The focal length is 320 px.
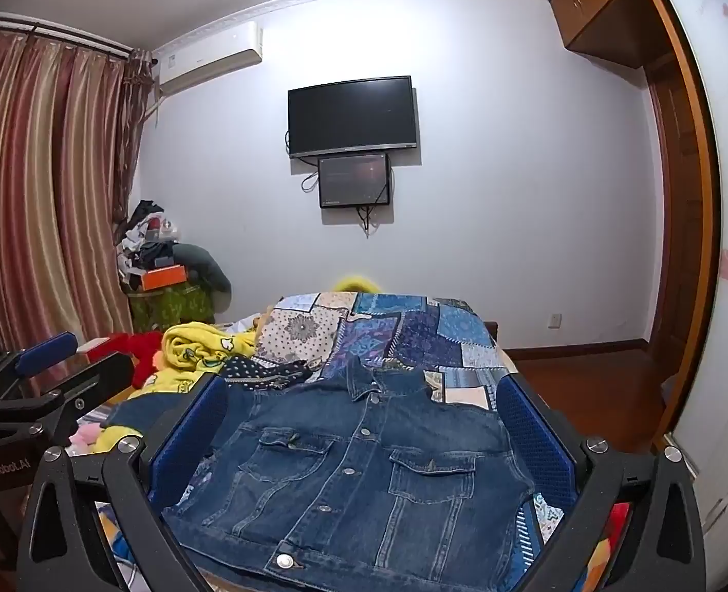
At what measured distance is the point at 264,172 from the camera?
5.894 feet

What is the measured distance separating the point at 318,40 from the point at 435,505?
2.248 m

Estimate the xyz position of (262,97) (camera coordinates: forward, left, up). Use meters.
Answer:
(1.665, 0.645, 1.266)

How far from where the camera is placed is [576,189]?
1.530 metres

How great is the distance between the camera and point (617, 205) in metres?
1.496

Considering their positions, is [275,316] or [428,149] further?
[428,149]

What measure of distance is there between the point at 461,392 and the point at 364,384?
0.221 m

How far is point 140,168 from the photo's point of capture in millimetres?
1912

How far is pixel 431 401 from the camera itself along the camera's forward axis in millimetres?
606

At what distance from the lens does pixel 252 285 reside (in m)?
2.000

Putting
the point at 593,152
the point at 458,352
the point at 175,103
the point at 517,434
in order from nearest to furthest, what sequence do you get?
1. the point at 517,434
2. the point at 458,352
3. the point at 593,152
4. the point at 175,103

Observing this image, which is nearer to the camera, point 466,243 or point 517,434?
point 517,434

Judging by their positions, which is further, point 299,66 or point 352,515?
point 299,66

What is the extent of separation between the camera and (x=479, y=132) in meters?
1.548

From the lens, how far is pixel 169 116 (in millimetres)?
1777

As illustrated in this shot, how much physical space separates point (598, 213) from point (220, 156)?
248.2cm

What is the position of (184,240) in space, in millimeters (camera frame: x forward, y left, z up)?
(1985, 1286, 389)

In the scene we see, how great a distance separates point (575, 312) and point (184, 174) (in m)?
2.822

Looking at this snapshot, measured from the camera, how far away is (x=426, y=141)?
161.1cm

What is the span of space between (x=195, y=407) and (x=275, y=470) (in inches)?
15.93

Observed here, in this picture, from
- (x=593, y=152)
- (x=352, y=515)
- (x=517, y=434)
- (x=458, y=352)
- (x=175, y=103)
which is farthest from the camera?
(x=175, y=103)

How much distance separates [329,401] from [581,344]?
1.934 metres

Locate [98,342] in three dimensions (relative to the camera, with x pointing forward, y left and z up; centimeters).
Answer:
(102.5, 117.0, -21.5)
